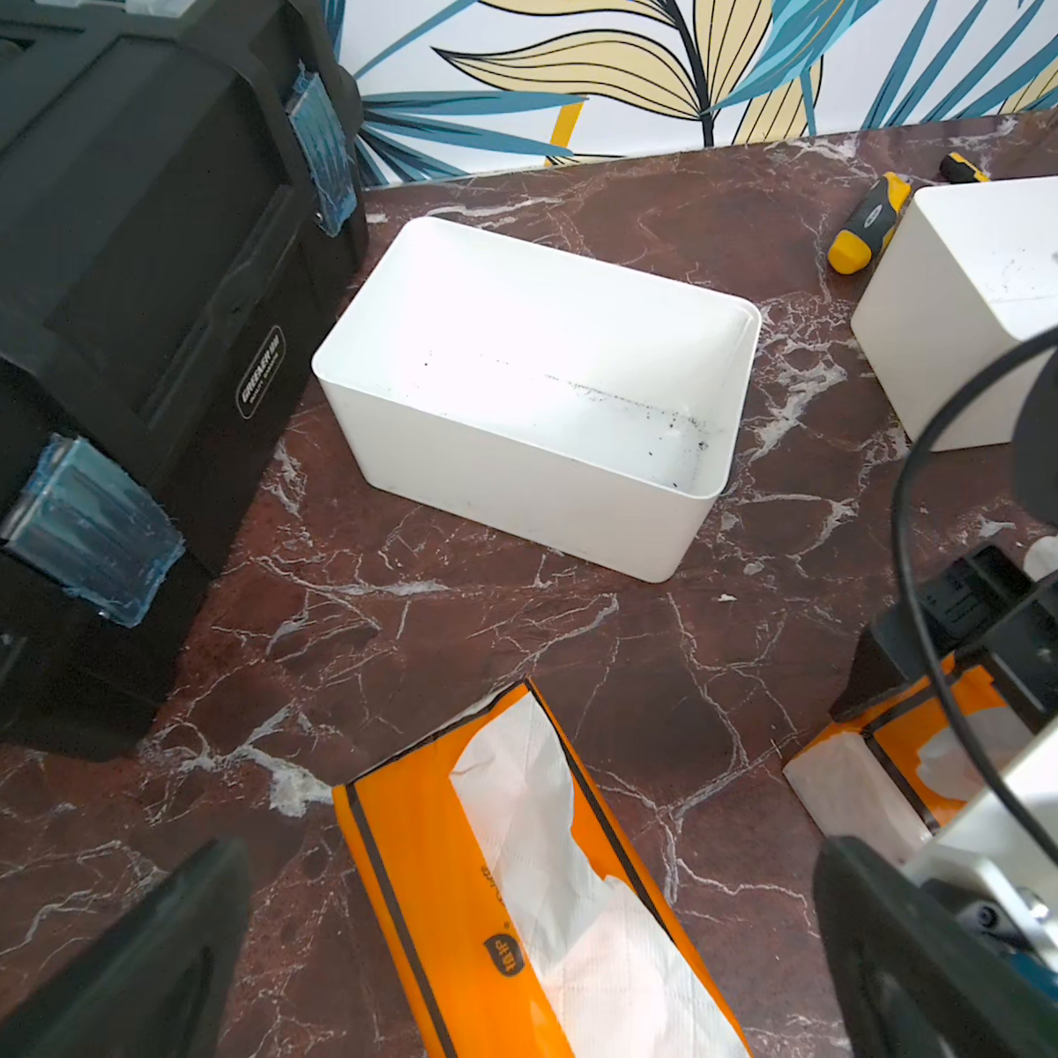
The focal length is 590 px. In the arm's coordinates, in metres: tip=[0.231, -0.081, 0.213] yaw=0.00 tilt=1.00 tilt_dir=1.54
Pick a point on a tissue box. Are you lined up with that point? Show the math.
Tissue box: pixel (504, 875)
Where the gripper would land if lowered straight down: (511, 883)
Gap right in the picture: about -0.003 m
Gap up in the picture: about 0.002 m
Picture right, in the arm's axes = (cos(yaw), sin(yaw)) = (cos(0.00), sin(0.00)) = (1.000, 0.000)
Picture up, in the arm's axes = (-sin(yaw), cos(yaw)) = (0.000, 1.000)
Move = gap right * picture right + gap up * picture up = -0.003 * (1.000, 0.000) + 0.002 * (0.000, 1.000) = (-0.003, 0.002) m
Goal = tip + move = (0.231, -0.081) + (-0.003, 0.002) = (0.228, -0.079) m
Distance to move = sqrt((-0.003)^2 + 0.002^2) = 0.004 m
Lined up (within 0.02 m)? 0.004 < 0.02, so yes
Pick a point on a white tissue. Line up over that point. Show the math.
White tissue: pixel (633, 1004)
Where the gripper would land if lowered straight down: (511, 883)
Gap right in the picture: about 0.040 m
Gap up in the picture: about -0.032 m
Picture right, in the arm's axes = (cos(yaw), sin(yaw)) = (cos(0.00), sin(0.00)) = (1.000, 0.000)
Picture up, in the arm's axes = (-sin(yaw), cos(yaw)) = (0.000, 1.000)
Move = gap right * picture right + gap up * picture up = 0.040 * (1.000, 0.000) + (-0.032) * (0.000, 1.000) = (0.040, -0.032) m
Goal = tip + move = (0.231, -0.081) + (0.040, -0.032) = (0.271, -0.113) m
Distance to move = sqrt(0.040^2 + (-0.032)^2) = 0.051 m
Lined up before the move (within 0.02 m)? 0.051 >= 0.02, so no
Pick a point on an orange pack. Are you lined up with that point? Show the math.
Orange pack: pixel (480, 1004)
Where the gripper would land if lowered straight down: (511, 883)
Gap right in the picture: about -0.010 m
Gap up in the picture: about -0.032 m
Picture right, in the arm's axes = (cos(yaw), sin(yaw)) = (cos(0.00), sin(0.00)) = (1.000, 0.000)
Picture up, in the arm's axes = (-sin(yaw), cos(yaw)) = (0.000, 1.000)
Move = gap right * picture right + gap up * picture up = -0.010 * (1.000, 0.000) + (-0.032) * (0.000, 1.000) = (-0.010, -0.032) m
Goal = tip + move = (0.231, -0.081) + (-0.010, -0.032) = (0.221, -0.113) m
Distance to move = sqrt((-0.010)^2 + (-0.032)^2) = 0.034 m
Lined up (within 0.02 m)? 0.034 >= 0.02, so no
